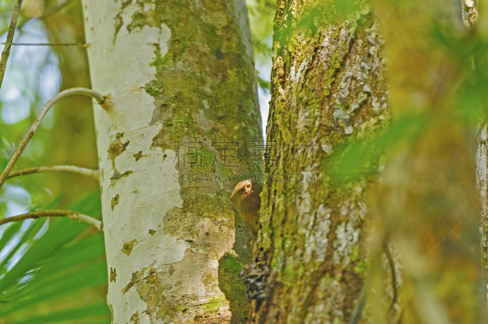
the thin branch near (x=58, y=169) width: 10 millimetres
camera range to the thin branch near (x=58, y=169): 891 millimetres
